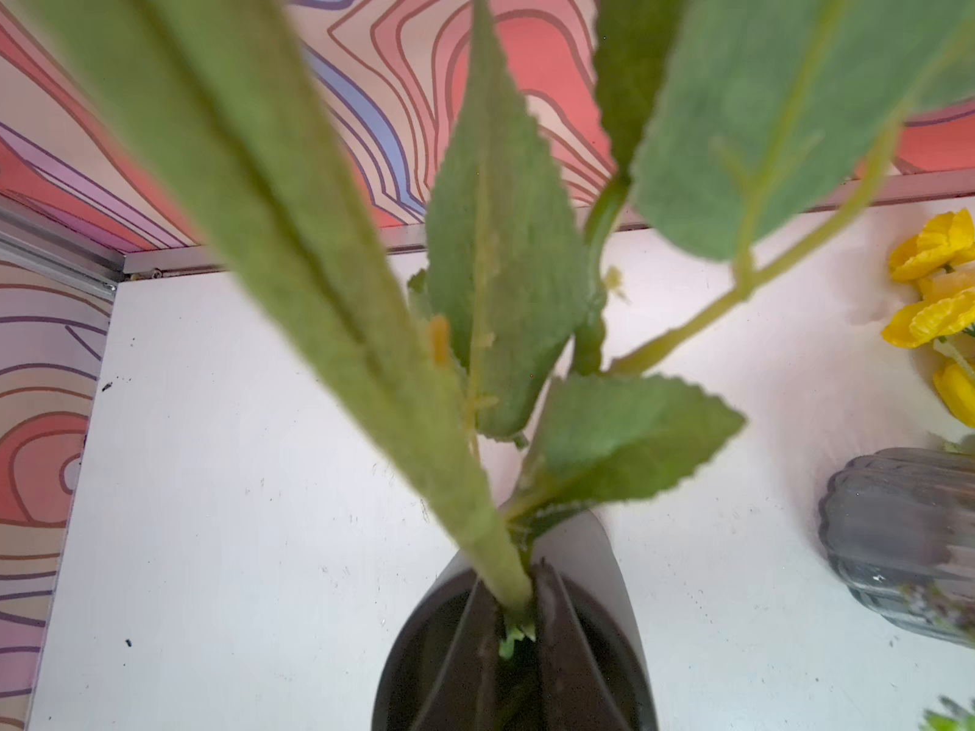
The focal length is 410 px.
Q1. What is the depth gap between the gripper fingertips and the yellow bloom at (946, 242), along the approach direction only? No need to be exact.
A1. About 24 cm

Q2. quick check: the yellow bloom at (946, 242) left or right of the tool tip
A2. Right

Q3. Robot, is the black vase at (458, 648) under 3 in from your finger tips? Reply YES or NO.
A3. YES

